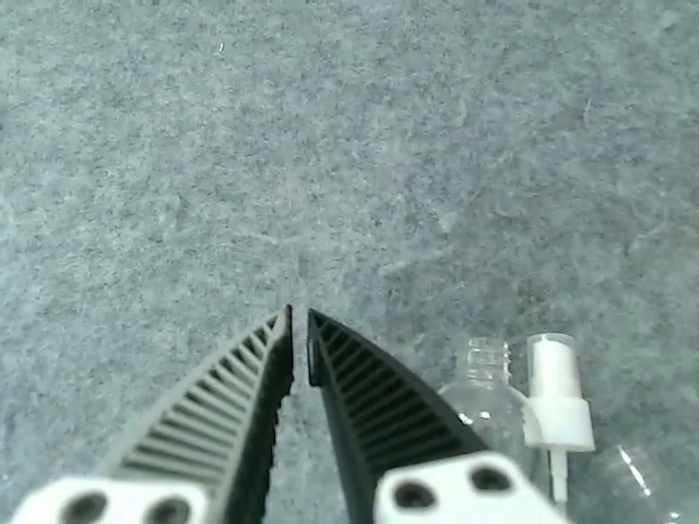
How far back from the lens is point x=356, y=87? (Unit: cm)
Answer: 21.5
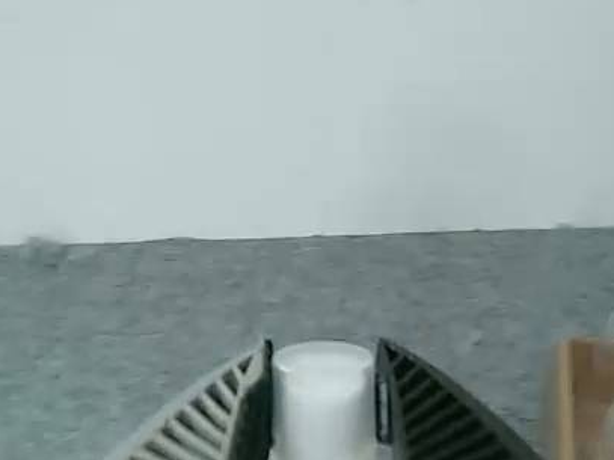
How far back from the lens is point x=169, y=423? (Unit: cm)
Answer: 9.9
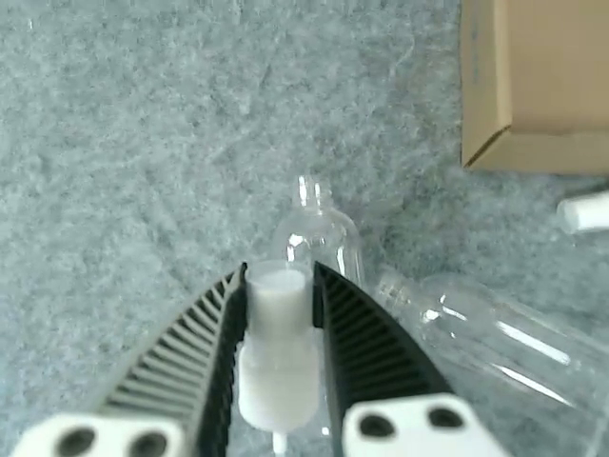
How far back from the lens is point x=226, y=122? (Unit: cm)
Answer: 22.1
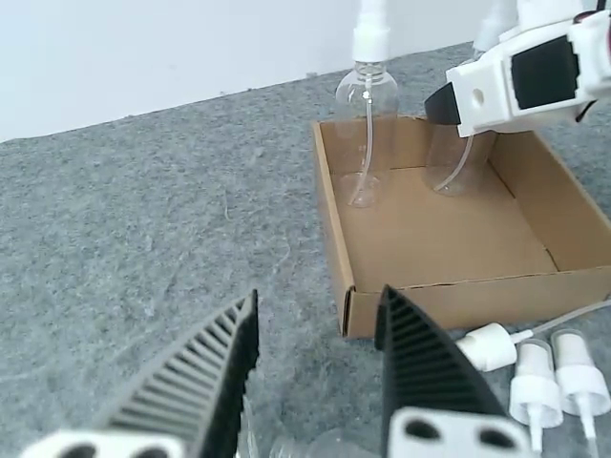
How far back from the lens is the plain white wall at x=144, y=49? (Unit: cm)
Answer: 45.9
